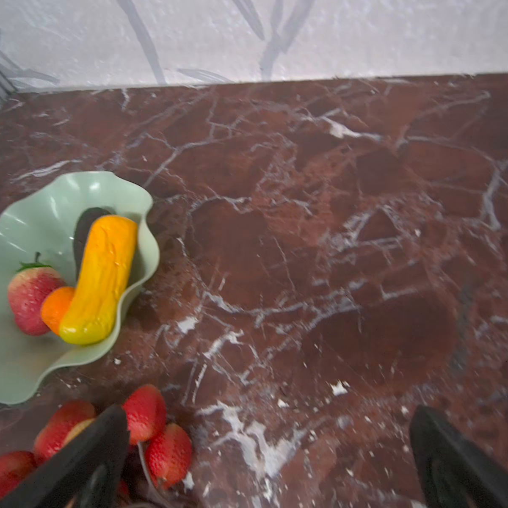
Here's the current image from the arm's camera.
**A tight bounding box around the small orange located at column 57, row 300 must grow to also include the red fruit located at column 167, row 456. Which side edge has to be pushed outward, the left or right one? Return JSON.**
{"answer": "right"}

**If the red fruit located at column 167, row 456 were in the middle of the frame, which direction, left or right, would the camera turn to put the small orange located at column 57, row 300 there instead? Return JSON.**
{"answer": "left"}

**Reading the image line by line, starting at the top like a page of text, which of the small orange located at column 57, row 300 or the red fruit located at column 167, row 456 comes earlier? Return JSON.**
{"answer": "the small orange"}

